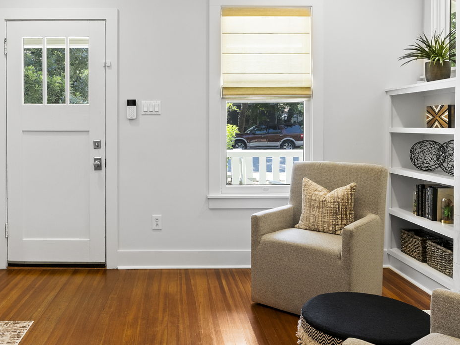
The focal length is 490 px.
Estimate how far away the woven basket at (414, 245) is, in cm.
368.6
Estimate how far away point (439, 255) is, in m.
3.347
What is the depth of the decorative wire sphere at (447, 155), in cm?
342.0
